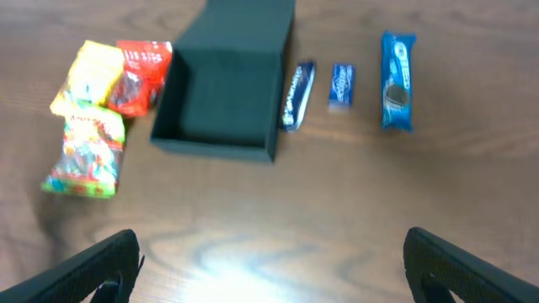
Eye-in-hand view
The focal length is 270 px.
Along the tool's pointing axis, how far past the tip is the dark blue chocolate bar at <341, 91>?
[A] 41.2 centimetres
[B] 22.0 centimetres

[A]

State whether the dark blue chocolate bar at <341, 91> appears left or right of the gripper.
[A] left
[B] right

[B]

